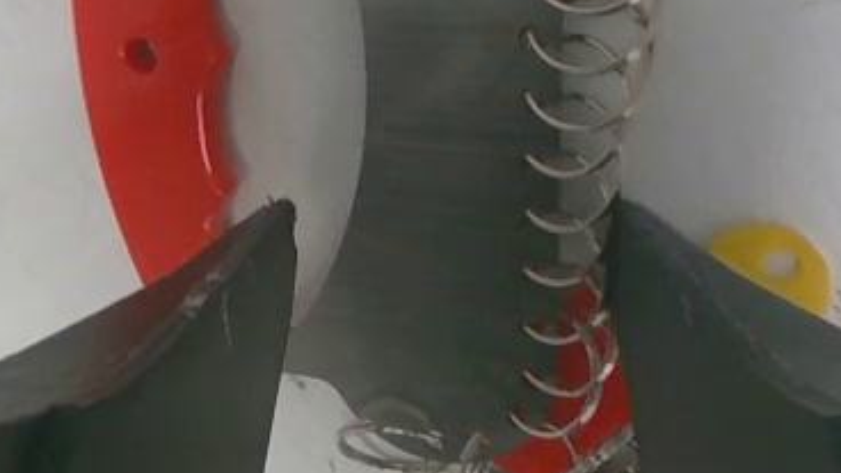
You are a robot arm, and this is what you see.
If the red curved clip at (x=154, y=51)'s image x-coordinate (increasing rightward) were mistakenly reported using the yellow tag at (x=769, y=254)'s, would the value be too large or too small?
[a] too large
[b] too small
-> [a] too large
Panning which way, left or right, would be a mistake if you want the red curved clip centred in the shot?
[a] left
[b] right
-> [b] right
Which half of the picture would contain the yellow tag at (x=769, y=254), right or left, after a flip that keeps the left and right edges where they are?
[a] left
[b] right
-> [b] right
